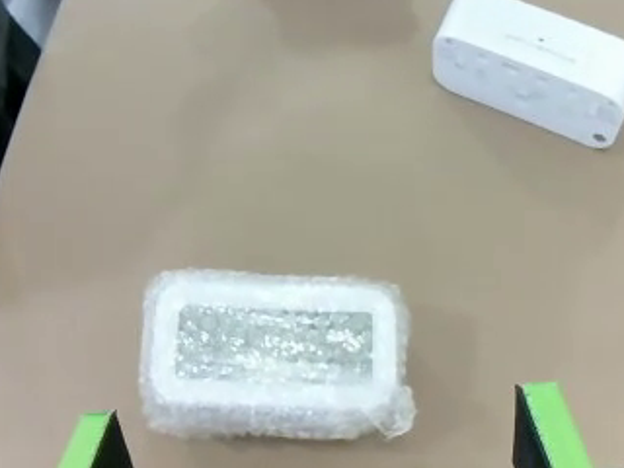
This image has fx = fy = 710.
Compute the depth of the surface at x=252, y=129 in camera coordinates. Reply in plain English.
The scene depth at the surface at x=252, y=129 is 510 mm.
If I'm looking through this camera, how far away is the surface at x=492, y=36? Reply in plain English.
Seen from the camera, the surface at x=492, y=36 lies at a depth of 430 mm.
What's the depth of the bare white clock @ x=537, y=65 in this frame? Reply in plain English.
The bare white clock @ x=537, y=65 lies at roughly 419 mm from the camera.
i need the depth for the surface at x=570, y=114
Reply in plain English.
The z-distance from the camera to the surface at x=570, y=114 is 443 mm.
